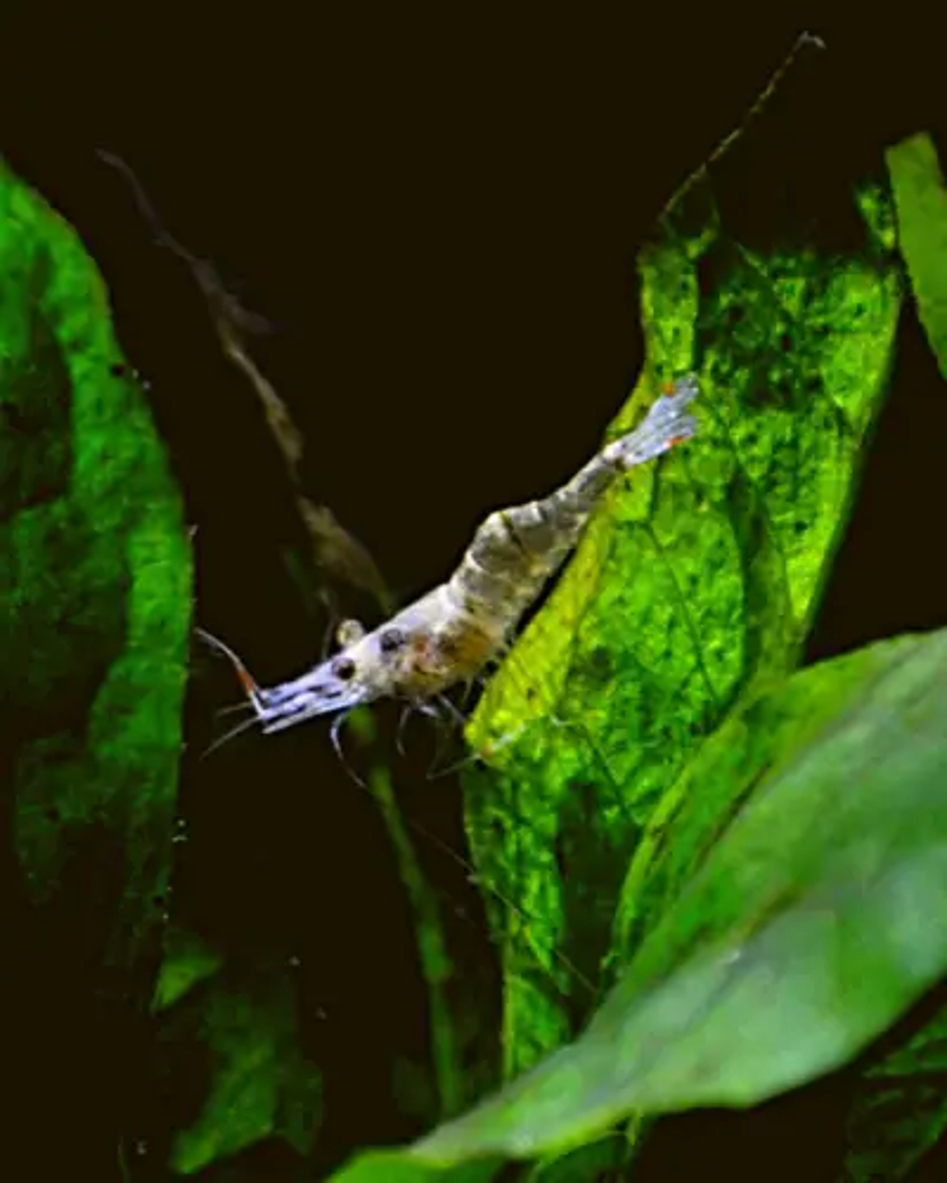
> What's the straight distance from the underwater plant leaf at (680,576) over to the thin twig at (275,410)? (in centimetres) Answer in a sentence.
Measured in 3D, the distance from the underwater plant leaf at (680,576) to the thin twig at (275,410) is 3.8 cm.
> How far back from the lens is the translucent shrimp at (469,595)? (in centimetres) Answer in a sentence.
The camera depth at the translucent shrimp at (469,595) is 14.0 cm.
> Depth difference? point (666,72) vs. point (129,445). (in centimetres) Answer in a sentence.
The distance from the camera to point (666,72) minus the distance to point (129,445) comes out to 4.1 cm.
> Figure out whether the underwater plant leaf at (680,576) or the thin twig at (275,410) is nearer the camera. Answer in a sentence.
Of the thin twig at (275,410) and the underwater plant leaf at (680,576), nearest the camera position is the underwater plant leaf.
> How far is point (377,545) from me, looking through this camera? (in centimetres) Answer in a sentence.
The z-distance from the camera to point (377,545) is 15.0 cm.
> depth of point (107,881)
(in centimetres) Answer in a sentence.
From where the picture was taken, point (107,881) is about 10.8 cm away.
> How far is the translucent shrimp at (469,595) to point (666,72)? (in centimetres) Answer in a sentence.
As the crow flies, the translucent shrimp at (469,595) to point (666,72) is 3.4 cm.
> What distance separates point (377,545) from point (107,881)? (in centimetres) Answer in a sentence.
Measured point to point, point (377,545) and point (107,881) are 4.6 cm apart.
